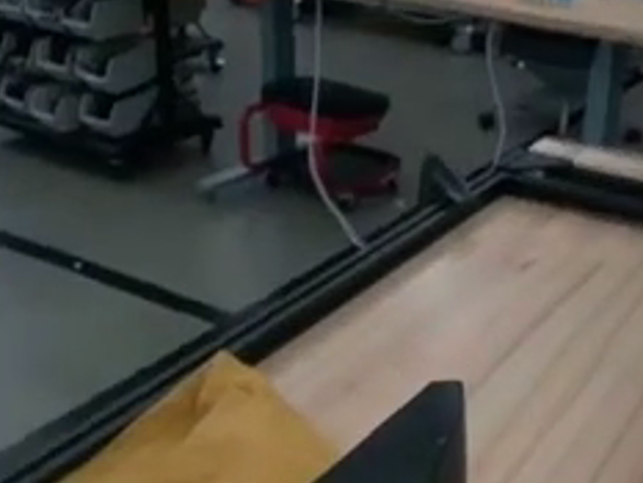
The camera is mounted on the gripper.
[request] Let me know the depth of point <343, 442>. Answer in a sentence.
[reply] The estimated depth of point <343, 442> from the camera is 0.5 m.
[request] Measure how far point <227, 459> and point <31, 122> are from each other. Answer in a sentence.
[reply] The straight-line distance between point <227, 459> and point <31, 122> is 3.4 m.
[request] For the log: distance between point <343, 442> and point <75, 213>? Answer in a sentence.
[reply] Point <343, 442> and point <75, 213> are 2.7 m apart.
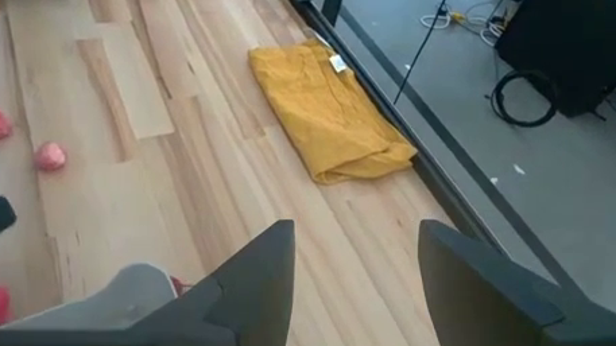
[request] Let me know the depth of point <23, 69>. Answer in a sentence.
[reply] The estimated depth of point <23, 69> from the camera is 0.5 m.
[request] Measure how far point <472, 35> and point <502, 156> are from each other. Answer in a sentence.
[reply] The straight-line distance between point <472, 35> and point <502, 156> is 1.0 m.
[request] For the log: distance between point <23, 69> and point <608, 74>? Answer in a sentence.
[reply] Point <23, 69> and point <608, 74> are 2.3 m apart.
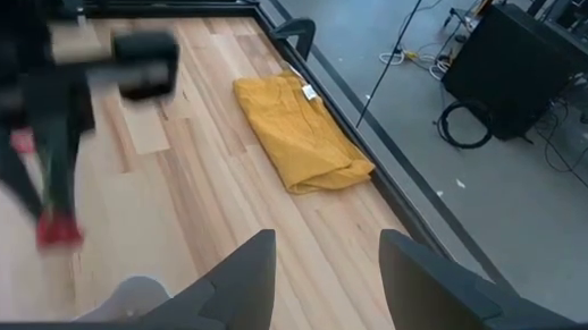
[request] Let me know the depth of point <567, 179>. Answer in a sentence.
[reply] The estimated depth of point <567, 179> from the camera is 2.2 m.
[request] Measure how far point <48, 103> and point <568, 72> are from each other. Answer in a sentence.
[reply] The straight-line distance between point <48, 103> and point <568, 72> is 2.4 m.
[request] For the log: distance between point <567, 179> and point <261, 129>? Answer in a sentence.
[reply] Point <567, 179> and point <261, 129> are 2.4 m apart.
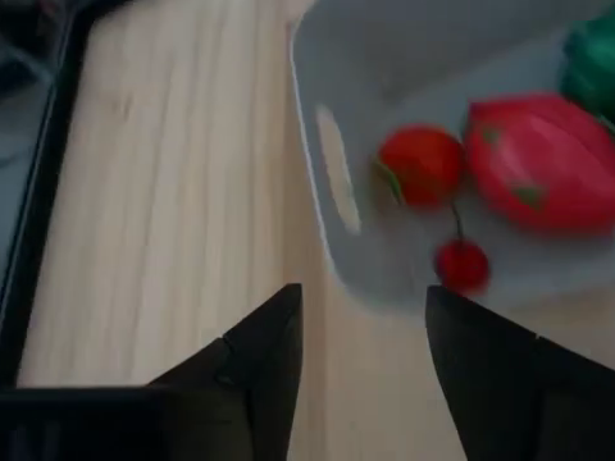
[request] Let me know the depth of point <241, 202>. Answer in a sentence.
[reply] The estimated depth of point <241, 202> from the camera is 0.3 m.
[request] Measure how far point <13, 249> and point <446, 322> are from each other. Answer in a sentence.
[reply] The straight-line distance between point <13, 249> and point <446, 322> is 0.4 m.
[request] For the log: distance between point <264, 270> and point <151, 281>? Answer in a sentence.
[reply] Point <264, 270> and point <151, 281> are 0.1 m apart.
